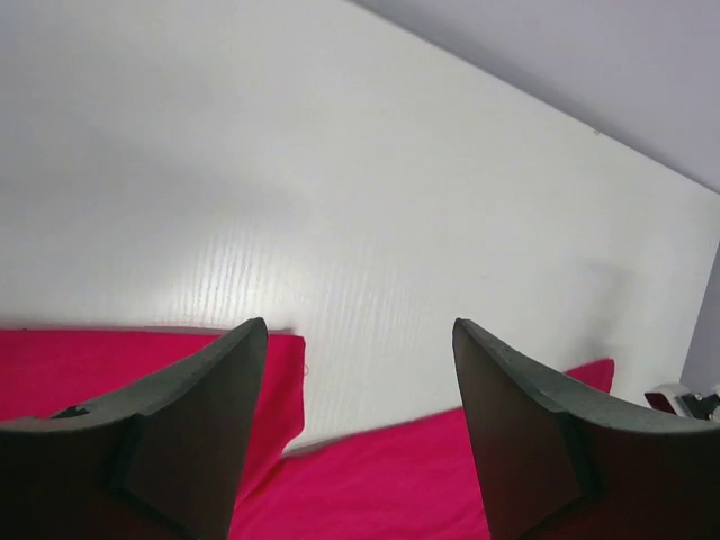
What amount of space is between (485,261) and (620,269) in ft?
0.740

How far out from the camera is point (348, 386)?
28.7 centimetres

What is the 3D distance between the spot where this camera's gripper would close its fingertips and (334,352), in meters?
0.131

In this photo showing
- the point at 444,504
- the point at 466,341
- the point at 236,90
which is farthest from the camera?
the point at 444,504

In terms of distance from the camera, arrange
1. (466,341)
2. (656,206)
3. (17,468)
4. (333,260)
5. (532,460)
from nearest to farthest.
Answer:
1. (17,468)
2. (532,460)
3. (466,341)
4. (333,260)
5. (656,206)

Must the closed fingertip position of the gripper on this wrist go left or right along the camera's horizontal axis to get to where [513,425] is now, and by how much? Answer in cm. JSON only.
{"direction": "right", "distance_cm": 3.4}

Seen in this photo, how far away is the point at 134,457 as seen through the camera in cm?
6.6

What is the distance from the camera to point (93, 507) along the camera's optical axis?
0.197 feet

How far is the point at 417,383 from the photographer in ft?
1.065

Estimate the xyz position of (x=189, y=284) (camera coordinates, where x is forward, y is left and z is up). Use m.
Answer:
(0.218, 0.086, -0.003)

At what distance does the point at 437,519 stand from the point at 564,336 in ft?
0.682

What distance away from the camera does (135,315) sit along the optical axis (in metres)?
0.206

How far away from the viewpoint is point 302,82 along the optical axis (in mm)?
233

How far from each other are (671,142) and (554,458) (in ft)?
1.681

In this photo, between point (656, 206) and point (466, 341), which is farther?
point (656, 206)

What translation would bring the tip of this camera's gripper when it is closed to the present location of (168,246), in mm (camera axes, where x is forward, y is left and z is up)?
(59, 91, 31)

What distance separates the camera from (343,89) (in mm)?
248

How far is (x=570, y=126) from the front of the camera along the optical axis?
1.238ft

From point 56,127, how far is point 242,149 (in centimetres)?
7.7

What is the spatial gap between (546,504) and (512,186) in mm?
304

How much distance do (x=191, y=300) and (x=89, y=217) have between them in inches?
2.31

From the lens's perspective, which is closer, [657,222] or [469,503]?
[469,503]

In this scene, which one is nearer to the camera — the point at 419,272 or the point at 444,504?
the point at 419,272

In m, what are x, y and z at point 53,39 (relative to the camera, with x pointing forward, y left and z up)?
(0.172, 0.122, 0.093)

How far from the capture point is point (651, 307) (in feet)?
1.772

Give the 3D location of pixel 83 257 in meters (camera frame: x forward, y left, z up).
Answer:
(0.190, 0.121, 0.009)

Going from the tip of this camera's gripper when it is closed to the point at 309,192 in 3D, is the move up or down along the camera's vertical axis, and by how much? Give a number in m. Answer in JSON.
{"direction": "up", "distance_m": 0.064}
